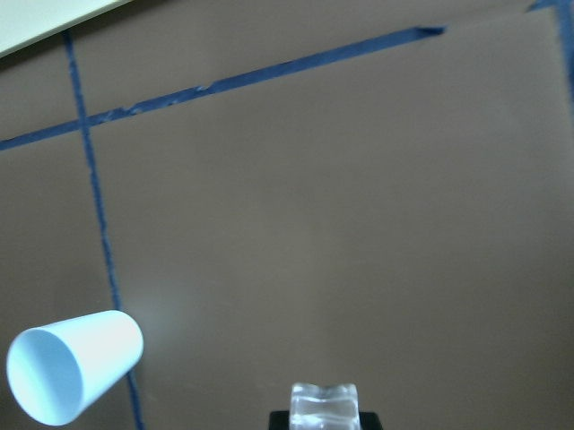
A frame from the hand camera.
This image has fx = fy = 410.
Prompt: What's the distance from my viewpoint to the point at (421, 159) (meters)?
Response: 0.299 m

Prompt: What's the distance from my viewpoint to the point at (431, 346) (meters)?
Response: 0.307 m

Prompt: What's the distance from my viewpoint to the point at (146, 347) (meters)?
Response: 0.384 m

Prompt: What's the distance from my viewpoint to the point at (86, 95) (meters)?
Response: 0.383 m

